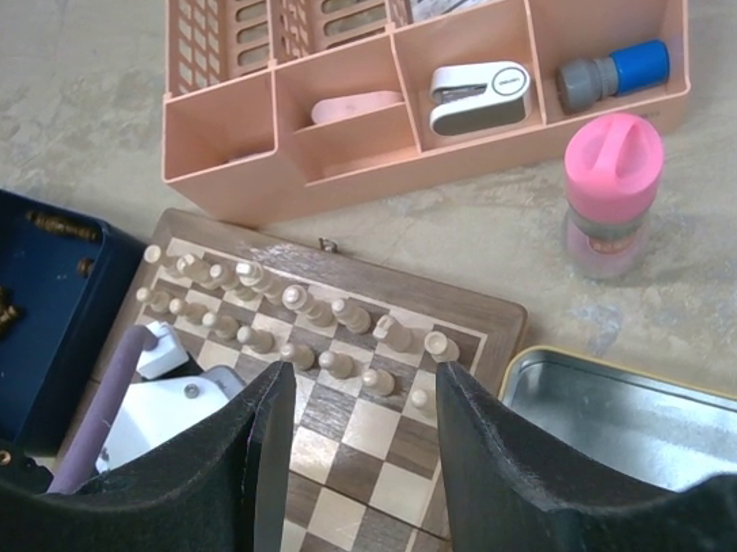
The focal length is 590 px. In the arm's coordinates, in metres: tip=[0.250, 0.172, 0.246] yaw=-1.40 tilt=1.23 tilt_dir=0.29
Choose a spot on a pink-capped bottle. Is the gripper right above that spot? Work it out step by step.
Pink-capped bottle: at (612, 158)
Going straight down, the gripper lands at: (495, 448)
Gap right in the picture ≈ 0.075 m
Gap up in the picture ≈ 0.107 m
Picture right, in the arm's axes = (cos(yaw), sin(yaw)) = (cos(-1.40), sin(-1.40)) = (0.170, -0.985)
Picture up, in the arm's axes = (-sin(yaw), cos(yaw)) = (0.985, 0.170)
Move = gap right · picture right + gap up · picture up = 0.075 · (0.170, -0.985) + 0.107 · (0.985, 0.170) = (0.118, -0.056) m
Target = tip + move = (0.250, 0.172) + (0.118, -0.056) = (0.368, 0.116) m
Distance to move = √(0.118² + (-0.056)²) = 0.131 m
Lined up (within 0.02 m)? 0.131 ≥ 0.02, so no
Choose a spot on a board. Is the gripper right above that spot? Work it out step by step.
Board: at (365, 548)
Going straight down, the gripper lands at: (495, 448)
Gap right in the picture ≈ -0.076 m
Gap up in the picture ≈ -0.058 m
Picture right, in the arm's axes = (cos(yaw), sin(yaw)) = (cos(-1.40), sin(-1.40)) = (0.170, -0.985)
Picture up, in the arm's axes = (-sin(yaw), cos(yaw)) = (0.985, 0.170)
Move = gap right · picture right + gap up · picture up = -0.076 · (0.170, -0.985) + (-0.058) · (0.985, 0.170) = (-0.070, 0.065) m
Target = tip + move = (0.250, 0.172) + (-0.070, 0.065) = (0.180, 0.237) m
Distance to move = √((-0.070)² + 0.065²) = 0.096 m
Lined up (within 0.02 m)? 0.096 ≥ 0.02, so no
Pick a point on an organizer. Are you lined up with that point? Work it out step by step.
Organizer: at (277, 46)
Going straight down, the gripper lands at: (495, 448)
Gap right in the picture ≈ -0.112 m
Gap up in the picture ≈ 0.256 m
Picture right, in the arm's axes = (cos(yaw), sin(yaw)) = (cos(-1.40), sin(-1.40)) = (0.170, -0.985)
Picture up, in the arm's axes = (-sin(yaw), cos(yaw)) = (0.985, 0.170)
Move = gap right · picture right + gap up · picture up = -0.112 · (0.170, -0.985) + 0.256 · (0.985, 0.170) = (0.233, 0.154) m
Target = tip + move = (0.250, 0.172) + (0.233, 0.154) = (0.483, 0.326) m
Distance to move = √(0.233² + 0.154²) = 0.279 m
Lined up (within 0.02 m)? 0.279 ≥ 0.02, so no
